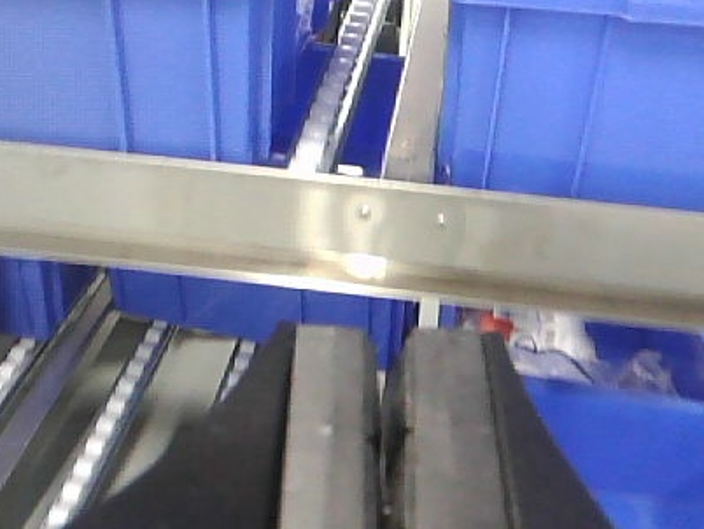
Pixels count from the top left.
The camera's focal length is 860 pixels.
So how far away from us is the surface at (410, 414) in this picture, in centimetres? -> 10.0 cm
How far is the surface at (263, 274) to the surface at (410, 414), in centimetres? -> 52.6 cm
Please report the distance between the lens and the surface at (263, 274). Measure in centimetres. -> 62.1 cm
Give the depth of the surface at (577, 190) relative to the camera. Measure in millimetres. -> 635 mm
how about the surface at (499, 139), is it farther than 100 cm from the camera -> nope
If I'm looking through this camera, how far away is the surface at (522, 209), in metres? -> 0.583 m
